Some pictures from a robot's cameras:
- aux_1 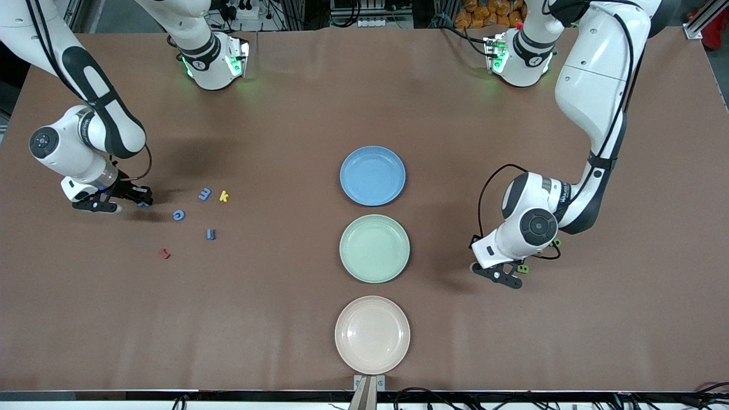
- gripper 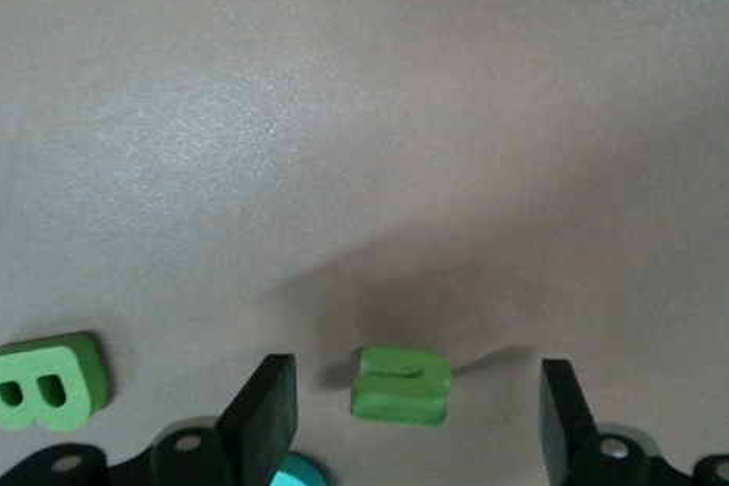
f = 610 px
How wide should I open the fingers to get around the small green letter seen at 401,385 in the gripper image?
around 2.5 cm
